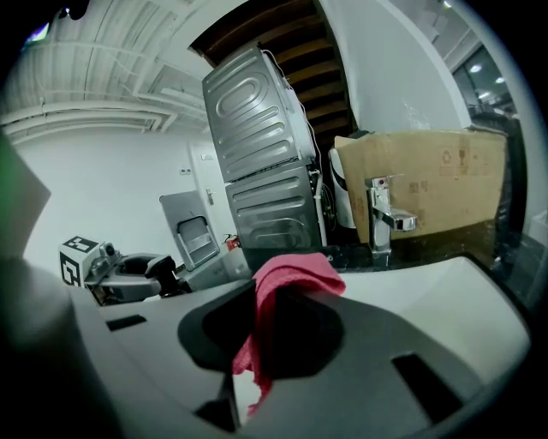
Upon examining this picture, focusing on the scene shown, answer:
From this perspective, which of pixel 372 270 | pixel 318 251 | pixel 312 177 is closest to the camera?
pixel 372 270

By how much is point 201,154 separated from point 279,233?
2490 millimetres

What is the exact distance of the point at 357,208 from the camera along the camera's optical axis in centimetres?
46.0

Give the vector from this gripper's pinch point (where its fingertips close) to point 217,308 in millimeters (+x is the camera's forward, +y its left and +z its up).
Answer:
(-46, 20, 3)

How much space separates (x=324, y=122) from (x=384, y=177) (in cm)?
214.0

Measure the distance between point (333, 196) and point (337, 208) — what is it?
5.38 inches

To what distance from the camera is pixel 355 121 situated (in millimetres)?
1555

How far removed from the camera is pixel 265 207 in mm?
693

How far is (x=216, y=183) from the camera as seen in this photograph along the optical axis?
2.531 meters

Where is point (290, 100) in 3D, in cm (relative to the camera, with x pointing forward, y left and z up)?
(56.5, -12.9, 65.4)

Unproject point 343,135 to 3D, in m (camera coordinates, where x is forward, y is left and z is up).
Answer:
(1.832, -1.333, 1.457)

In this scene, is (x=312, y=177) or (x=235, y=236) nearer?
(x=312, y=177)

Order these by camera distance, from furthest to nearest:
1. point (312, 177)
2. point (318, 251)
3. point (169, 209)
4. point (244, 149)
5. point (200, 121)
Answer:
point (200, 121), point (169, 209), point (244, 149), point (312, 177), point (318, 251)

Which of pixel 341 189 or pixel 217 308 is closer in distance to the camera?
pixel 217 308

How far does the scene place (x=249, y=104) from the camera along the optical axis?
1.799 feet

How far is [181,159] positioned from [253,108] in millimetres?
2011

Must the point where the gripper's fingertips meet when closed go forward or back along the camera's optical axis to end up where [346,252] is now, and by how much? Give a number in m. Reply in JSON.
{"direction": "forward", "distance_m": 0.186}

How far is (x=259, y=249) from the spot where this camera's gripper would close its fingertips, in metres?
0.365

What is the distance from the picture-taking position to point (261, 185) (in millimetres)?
665

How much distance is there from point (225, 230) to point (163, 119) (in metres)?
2.233

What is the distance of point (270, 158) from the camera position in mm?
600

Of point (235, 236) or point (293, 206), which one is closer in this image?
point (293, 206)

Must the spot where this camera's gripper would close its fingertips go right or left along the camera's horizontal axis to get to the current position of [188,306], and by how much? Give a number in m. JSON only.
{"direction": "left", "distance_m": 0.035}

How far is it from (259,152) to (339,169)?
0.872 metres

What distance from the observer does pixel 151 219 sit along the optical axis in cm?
142.5

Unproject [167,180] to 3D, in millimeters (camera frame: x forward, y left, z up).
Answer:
(1671, 1556, 590)

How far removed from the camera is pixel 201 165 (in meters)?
2.253
